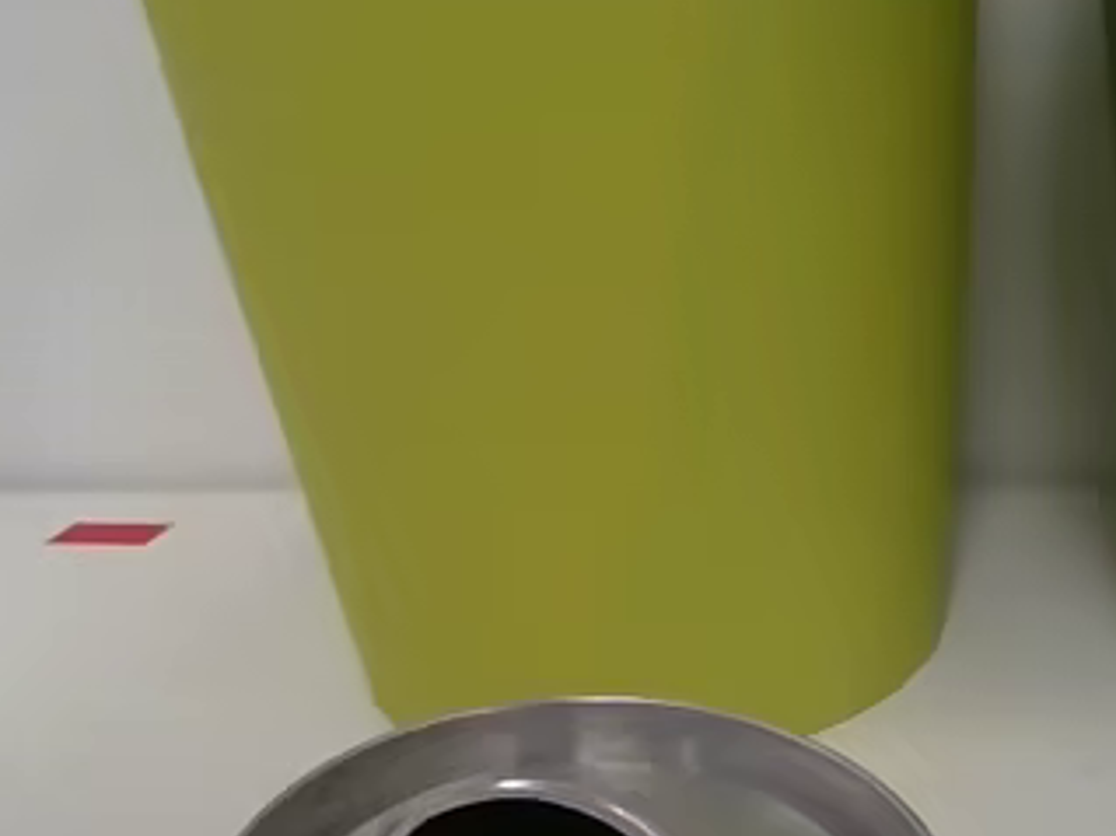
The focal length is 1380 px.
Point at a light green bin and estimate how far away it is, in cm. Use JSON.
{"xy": [568, 64], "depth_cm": 24.2}
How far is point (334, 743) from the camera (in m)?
0.343
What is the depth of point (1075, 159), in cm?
39.4
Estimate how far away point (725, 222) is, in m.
0.258
